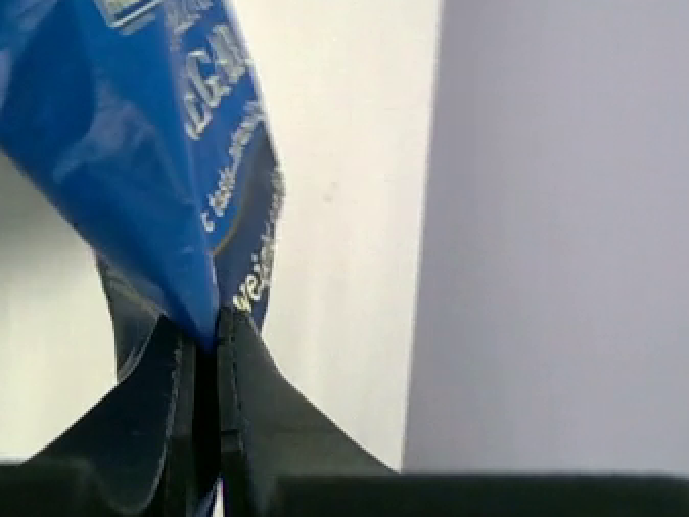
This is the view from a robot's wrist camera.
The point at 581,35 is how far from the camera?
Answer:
589 millimetres
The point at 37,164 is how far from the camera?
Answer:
107 millimetres
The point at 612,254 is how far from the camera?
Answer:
595 millimetres
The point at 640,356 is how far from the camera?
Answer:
595 millimetres
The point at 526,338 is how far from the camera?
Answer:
621 millimetres
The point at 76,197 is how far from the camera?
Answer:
109 millimetres
